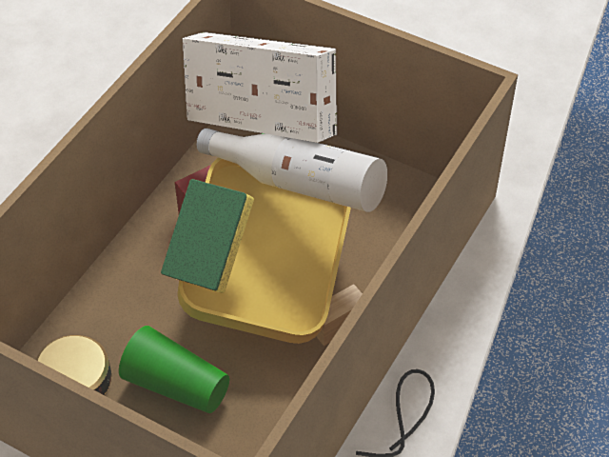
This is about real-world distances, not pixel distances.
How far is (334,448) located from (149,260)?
1.161ft

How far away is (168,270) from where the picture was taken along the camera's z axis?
1397 mm

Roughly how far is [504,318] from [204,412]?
1126 millimetres

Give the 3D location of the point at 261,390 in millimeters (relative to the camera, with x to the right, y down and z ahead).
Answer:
(-50, 186, 1448)

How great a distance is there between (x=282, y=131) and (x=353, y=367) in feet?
0.937

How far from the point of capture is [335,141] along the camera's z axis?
168.8 cm

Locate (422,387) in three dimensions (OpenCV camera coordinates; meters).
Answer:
(0.137, 0.183, 1.455)

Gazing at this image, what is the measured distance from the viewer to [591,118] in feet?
9.079

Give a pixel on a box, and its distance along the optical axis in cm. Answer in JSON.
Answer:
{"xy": [261, 86], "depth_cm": 141.6}

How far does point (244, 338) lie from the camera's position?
1.493m

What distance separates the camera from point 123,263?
1.562 metres

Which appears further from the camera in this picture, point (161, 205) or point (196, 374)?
point (161, 205)

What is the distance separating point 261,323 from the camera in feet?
4.628

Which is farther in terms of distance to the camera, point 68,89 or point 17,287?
point 68,89

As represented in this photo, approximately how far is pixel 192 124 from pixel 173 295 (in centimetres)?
25.4

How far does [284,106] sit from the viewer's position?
1.406m

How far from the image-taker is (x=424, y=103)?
156.0 centimetres

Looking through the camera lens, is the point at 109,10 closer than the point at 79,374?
No
